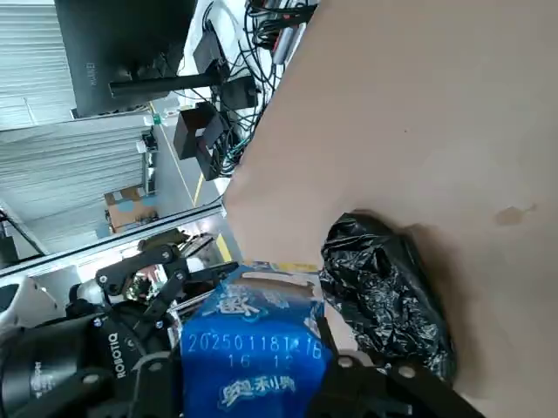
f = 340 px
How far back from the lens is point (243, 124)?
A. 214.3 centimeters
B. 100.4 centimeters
B.
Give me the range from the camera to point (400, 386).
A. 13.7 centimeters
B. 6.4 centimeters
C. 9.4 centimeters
C.
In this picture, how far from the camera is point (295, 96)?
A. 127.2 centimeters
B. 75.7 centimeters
B.
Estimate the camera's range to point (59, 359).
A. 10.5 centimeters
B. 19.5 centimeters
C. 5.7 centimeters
B.
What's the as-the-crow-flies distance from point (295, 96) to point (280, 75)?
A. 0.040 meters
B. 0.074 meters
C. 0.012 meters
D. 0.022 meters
B.
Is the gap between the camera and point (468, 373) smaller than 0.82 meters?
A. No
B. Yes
B.
